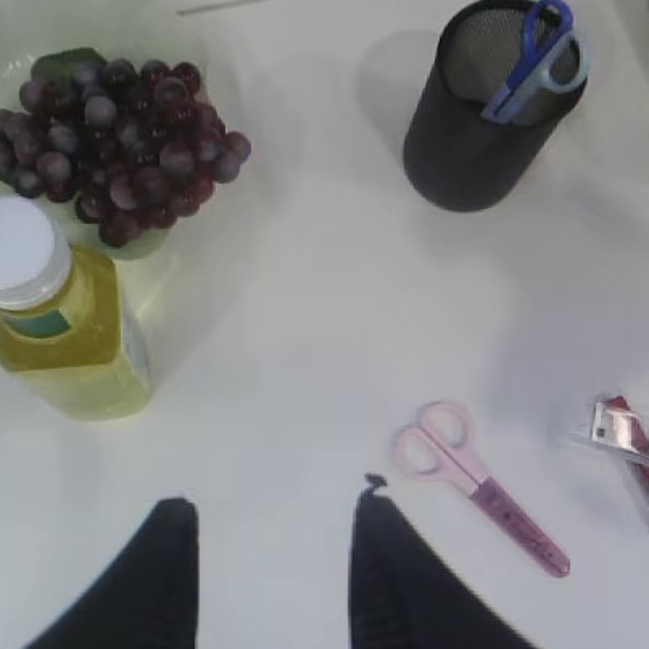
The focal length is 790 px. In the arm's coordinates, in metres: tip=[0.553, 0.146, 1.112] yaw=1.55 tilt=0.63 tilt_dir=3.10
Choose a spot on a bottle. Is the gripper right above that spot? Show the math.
Bottle: at (60, 313)
Going straight down, the gripper lands at: (255, 561)
Error right in the image ≈ -0.084 m
Error up in the image ≈ 0.099 m
Image right, in the arm's axes = (cos(yaw), sin(yaw)) = (cos(1.55), sin(1.55)) = (0.021, 1.000)
Image up, in the arm's axes = (-sin(yaw), cos(yaw)) = (-1.000, 0.021)
Move = error right * image right + error up * image up = -0.084 * (0.021, 1.000) + 0.099 * (-1.000, 0.021) = (-0.101, -0.082) m
Target = tip + move = (0.553, 0.146) + (-0.101, -0.082) = (0.452, 0.064) m
Length of the move = sqrt((-0.101)^2 + (-0.082)^2) = 0.130 m
Lined up (within 0.02 m)? 0.130 >= 0.02, so no
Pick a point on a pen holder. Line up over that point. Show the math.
Pen holder: at (477, 119)
Going straight down, the gripper lands at: (255, 561)
Error right in the image ≈ 0.114 m
Error up in the image ≈ 0.229 m
Image right, in the arm's axes = (cos(yaw), sin(yaw)) = (cos(1.55), sin(1.55)) = (0.021, 1.000)
Image up, in the arm's axes = (-sin(yaw), cos(yaw)) = (-1.000, 0.021)
Move = error right * image right + error up * image up = 0.114 * (0.021, 1.000) + 0.229 * (-1.000, 0.021) = (-0.227, 0.119) m
Target = tip + move = (0.553, 0.146) + (-0.227, 0.119) = (0.326, 0.265) m
Length of the move = sqrt((-0.227)^2 + 0.119^2) = 0.256 m
Lined up already (within 0.02 m)? 0.256 >= 0.02, so no
